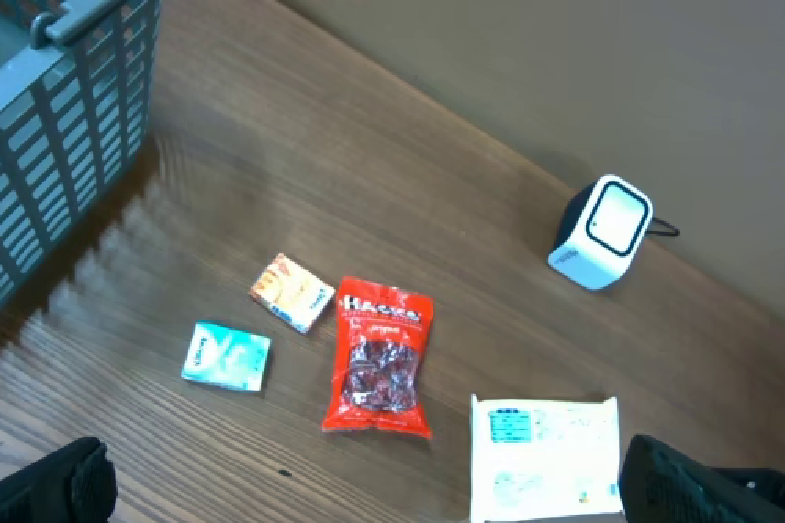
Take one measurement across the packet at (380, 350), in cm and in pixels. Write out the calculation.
True span ≈ 15.5 cm
Opposite edges: (376, 428), (385, 286)
Span in the image = sqrt((385 - 376)^2 + (428 - 286)^2) = 142 px
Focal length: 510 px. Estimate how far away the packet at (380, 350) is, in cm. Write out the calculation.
Depth = focal length * true span / span in the image = 510 * 15.5 / 142 = 55.7 cm
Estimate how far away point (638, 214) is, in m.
0.64
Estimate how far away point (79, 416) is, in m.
0.45
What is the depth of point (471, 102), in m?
0.70
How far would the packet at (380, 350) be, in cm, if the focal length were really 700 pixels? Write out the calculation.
Depth = focal length * true span / span in the image = 700 * 15.5 / 142 = 76.4 cm
